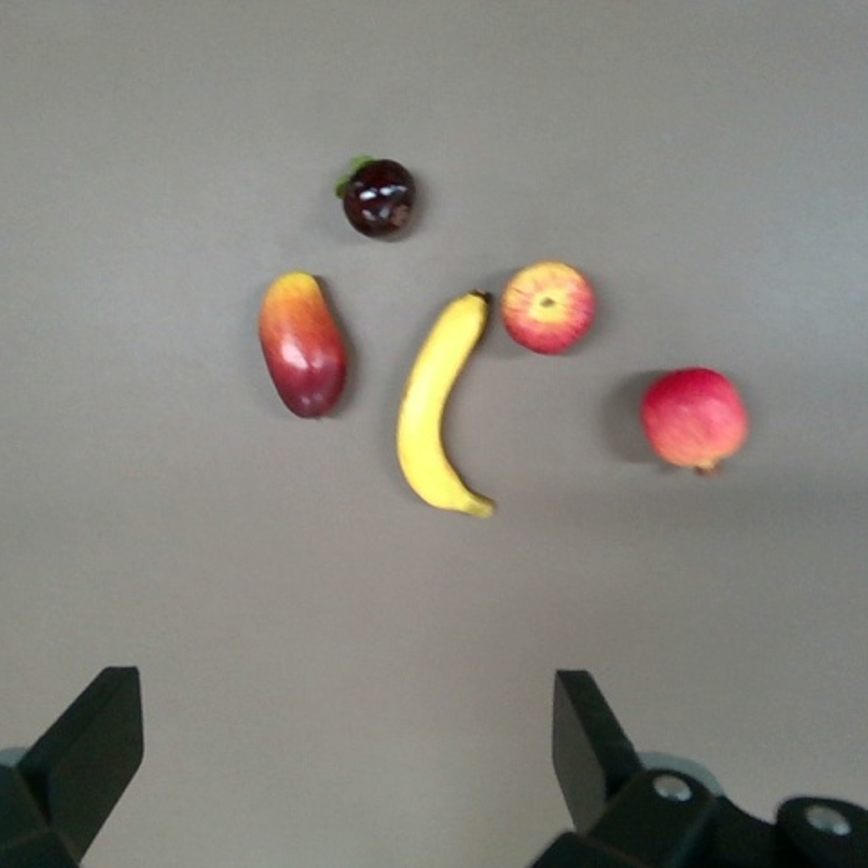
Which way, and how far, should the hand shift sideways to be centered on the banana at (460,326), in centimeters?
right 6.6 centimeters
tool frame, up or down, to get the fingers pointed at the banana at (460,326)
up
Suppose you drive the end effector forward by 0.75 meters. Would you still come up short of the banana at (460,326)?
no
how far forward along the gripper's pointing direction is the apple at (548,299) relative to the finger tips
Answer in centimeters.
38.2 centimeters
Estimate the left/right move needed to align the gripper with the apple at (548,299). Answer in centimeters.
right 13.0 centimeters
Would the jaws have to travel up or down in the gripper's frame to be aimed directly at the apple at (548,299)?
up
